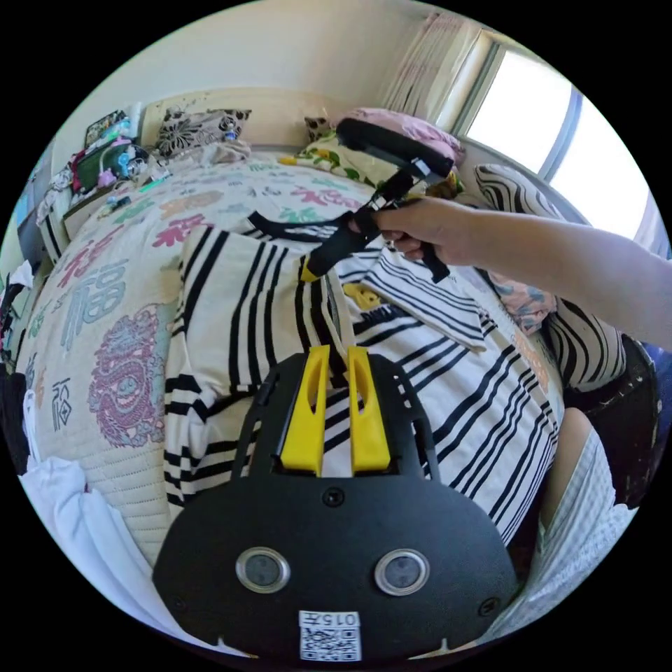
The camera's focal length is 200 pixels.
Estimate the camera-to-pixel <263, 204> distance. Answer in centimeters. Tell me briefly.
The z-distance from the camera to pixel <263, 204> is 38.8cm.

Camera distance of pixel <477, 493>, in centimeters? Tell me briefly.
Measured from the camera, pixel <477, 493> is 15.3cm away.

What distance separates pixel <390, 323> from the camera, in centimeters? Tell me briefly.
Measured from the camera, pixel <390, 323> is 24.7cm away.

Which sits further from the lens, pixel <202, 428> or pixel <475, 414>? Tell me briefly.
Of pixel <475, 414> and pixel <202, 428>, the one sitting further away is pixel <475, 414>.

